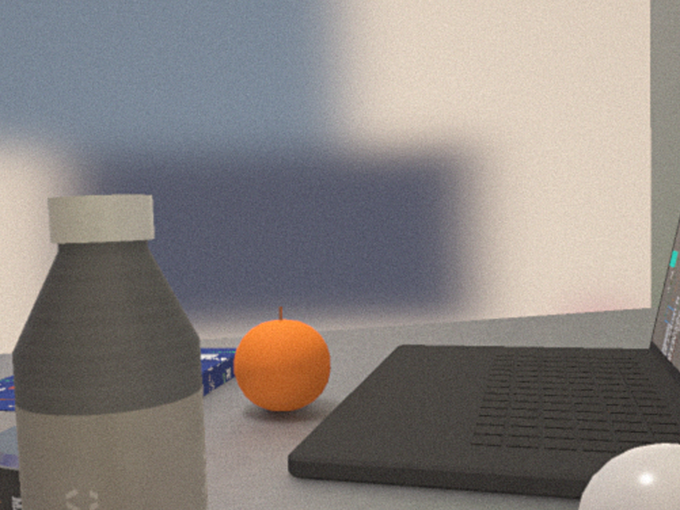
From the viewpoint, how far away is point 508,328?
85.4 cm

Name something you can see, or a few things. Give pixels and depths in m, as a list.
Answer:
- bottle (110, 415): 0.193 m

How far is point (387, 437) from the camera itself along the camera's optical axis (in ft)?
1.349

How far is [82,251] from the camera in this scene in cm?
20.4

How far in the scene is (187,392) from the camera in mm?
209

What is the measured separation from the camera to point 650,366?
1.887 feet

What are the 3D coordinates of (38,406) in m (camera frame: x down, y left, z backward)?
(0.041, 0.082, -0.194)

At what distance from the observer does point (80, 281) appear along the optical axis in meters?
0.200

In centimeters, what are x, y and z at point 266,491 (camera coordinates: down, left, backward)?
(12.0, 3.7, -36.5)

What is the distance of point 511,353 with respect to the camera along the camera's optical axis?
0.640 m

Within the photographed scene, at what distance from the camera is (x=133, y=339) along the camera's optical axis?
19.7 cm
